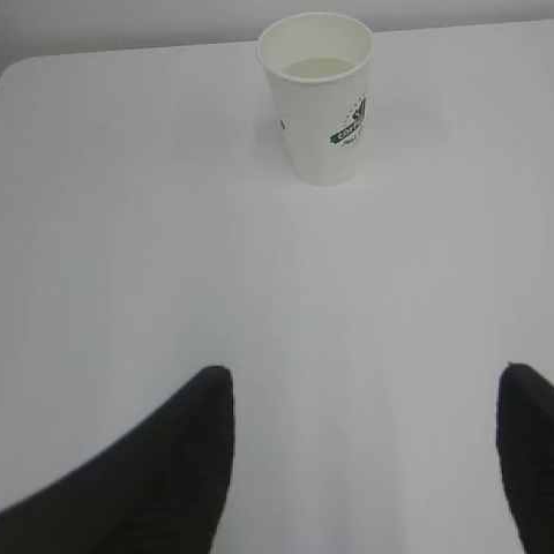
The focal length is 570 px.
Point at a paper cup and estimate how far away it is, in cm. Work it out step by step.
Location: (313, 54)
Edges: (274, 99), (365, 99)
Span in the image = 365 − 274 = 91 px
Actual span ≈ 6.6 cm
Depth = focal length × actual span / span in the image = 570 × 6.6 / 91 = 41.3 cm
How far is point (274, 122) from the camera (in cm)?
53.0
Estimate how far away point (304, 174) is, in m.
0.473
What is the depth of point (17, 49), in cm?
62.6
